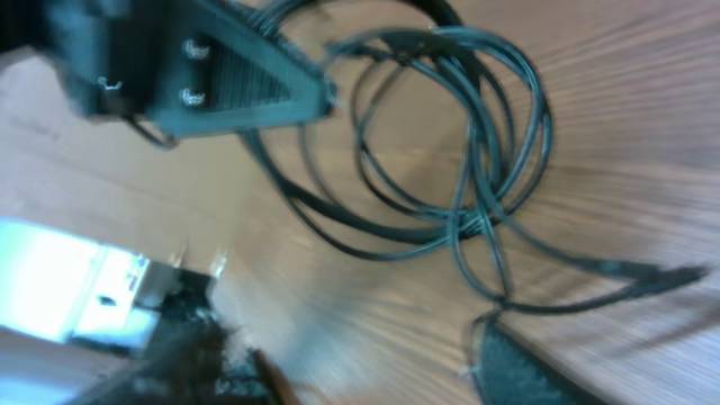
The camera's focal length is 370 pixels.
[request] the depth at the point at (717, 218) in mm? Roughly is fine.
[reply] 203 mm
[request] Is the point at (129, 279) at less than 2100 mm from the camera? Return a boolean.
[reply] false
[request] Tell me the distance from the viewpoint to the point at (169, 61). Measure in mm. Roughly is fine.
[reply] 166 mm
[request] Can you tell how far the point at (587, 200) is from the camera in mm? Roughly is fine.
[reply] 263 mm
[request] If I drew a straight line from the point at (356, 335) to the point at (587, 200), how long would it be in mm? Roughly is fine.
[reply] 276 mm
[request] What depth does the camera see the point at (231, 217) at in mm? Roughly is fine.
[reply] 945 mm
[request] What is the distance between the camera and the point at (356, 335) in mm? Roughly is fine.
[reply] 417 mm
[request] What's the camera depth reading for the point at (660, 225) in mm? Roughly is fine.
[reply] 222 mm
